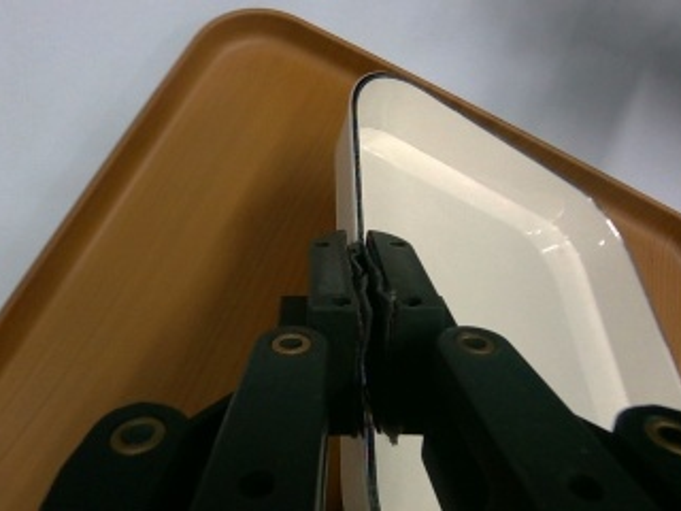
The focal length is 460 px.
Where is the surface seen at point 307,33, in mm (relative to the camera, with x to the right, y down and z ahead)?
(-15, -101, 208)

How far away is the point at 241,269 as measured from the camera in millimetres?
178

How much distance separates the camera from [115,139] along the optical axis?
184mm

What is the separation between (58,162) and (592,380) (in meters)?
0.240

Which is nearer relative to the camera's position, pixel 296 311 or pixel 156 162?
pixel 296 311

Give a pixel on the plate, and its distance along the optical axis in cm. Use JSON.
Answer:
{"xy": [488, 233], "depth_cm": 20.7}

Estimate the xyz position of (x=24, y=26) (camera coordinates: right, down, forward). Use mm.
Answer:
(-137, -99, 190)

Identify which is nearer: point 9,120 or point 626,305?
point 9,120

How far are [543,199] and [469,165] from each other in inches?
1.60

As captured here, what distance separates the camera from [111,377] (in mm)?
156

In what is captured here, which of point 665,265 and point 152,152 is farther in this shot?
point 665,265

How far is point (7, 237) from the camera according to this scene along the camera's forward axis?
0.163 metres

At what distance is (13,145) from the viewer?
0.569ft

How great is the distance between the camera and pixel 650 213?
0.225 metres

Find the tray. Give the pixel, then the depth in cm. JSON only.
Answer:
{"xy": [181, 245], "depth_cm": 17.5}

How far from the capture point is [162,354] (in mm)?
162

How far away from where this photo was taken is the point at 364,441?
0.084m

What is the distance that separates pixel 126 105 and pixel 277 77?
0.220ft

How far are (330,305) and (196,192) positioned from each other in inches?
4.73
